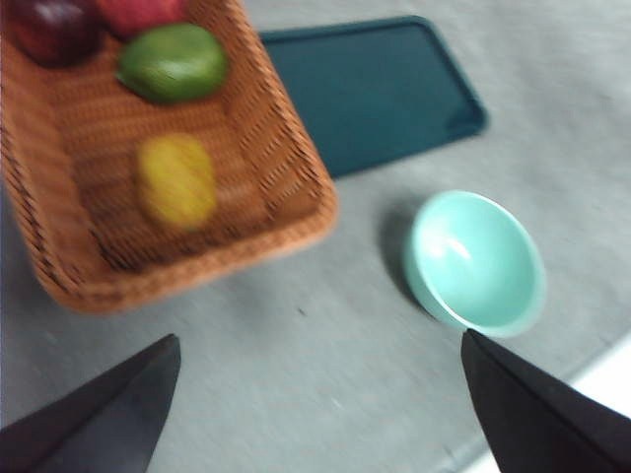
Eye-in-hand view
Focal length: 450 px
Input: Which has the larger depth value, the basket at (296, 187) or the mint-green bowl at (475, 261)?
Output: Probably the mint-green bowl.
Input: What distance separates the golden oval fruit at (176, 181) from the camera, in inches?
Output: Roughly 11.8 inches from the viewpoint.
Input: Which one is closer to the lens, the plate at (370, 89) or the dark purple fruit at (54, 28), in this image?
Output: Should be the dark purple fruit.
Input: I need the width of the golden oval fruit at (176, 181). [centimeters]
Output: It measures about 5.0 centimeters.
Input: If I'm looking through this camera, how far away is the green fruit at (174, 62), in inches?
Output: The camera is 13.0 inches from the green fruit at (174, 62).
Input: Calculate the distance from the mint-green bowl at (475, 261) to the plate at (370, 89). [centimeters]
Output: About 20.6 centimeters.
